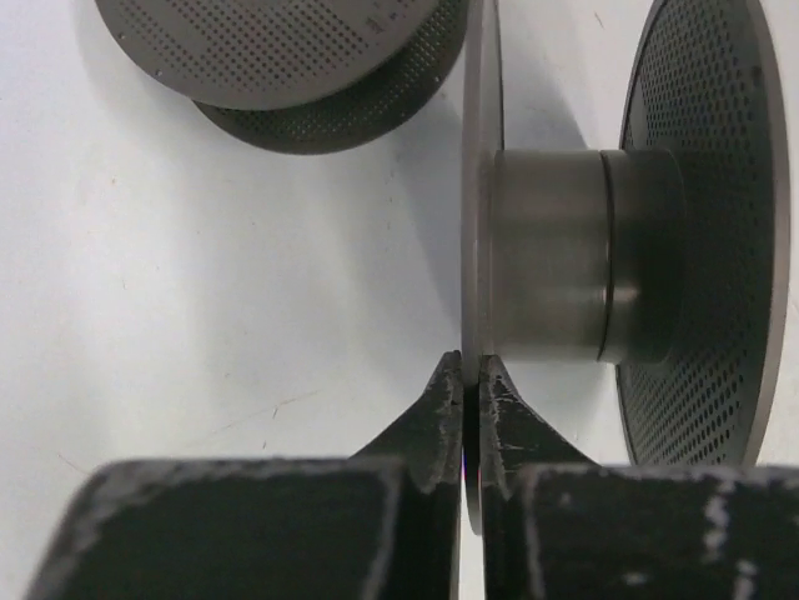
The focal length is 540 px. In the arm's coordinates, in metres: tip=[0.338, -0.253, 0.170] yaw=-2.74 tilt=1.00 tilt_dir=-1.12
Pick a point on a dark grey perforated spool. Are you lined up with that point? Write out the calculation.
Dark grey perforated spool: pixel (306, 74)
Spot straight below the gripper: (503, 370)
Offset right in the picture ≈ -0.092 m
Offset up in the picture ≈ 0.144 m
Picture right, in the arm's axes = (cos(yaw), sin(yaw)) = (cos(-2.74), sin(-2.74)) = (-0.920, -0.391)
Picture up, in the arm's axes = (-sin(yaw), cos(yaw)) = (0.391, -0.920)
Move = offset right × picture right + offset up × picture up = -0.092 × (-0.920, -0.391) + 0.144 × (0.391, -0.920) = (0.141, -0.097) m
Goal = tip + move = (0.338, -0.253) + (0.141, -0.097) = (0.479, -0.350) m
Length of the move = √(0.141² + (-0.097)²) = 0.171 m
Lined up (within 0.02 m)? 0.171 ≥ 0.02, so no
